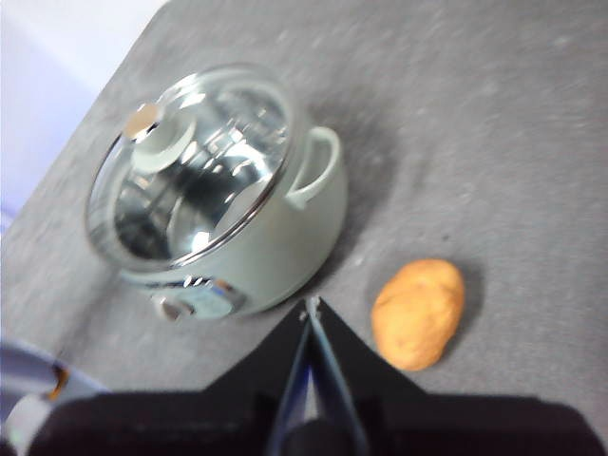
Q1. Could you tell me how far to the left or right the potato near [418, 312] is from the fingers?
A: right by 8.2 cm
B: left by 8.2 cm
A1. A

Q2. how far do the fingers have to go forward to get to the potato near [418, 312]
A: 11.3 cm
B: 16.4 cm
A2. B

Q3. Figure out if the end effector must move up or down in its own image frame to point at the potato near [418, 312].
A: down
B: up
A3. A

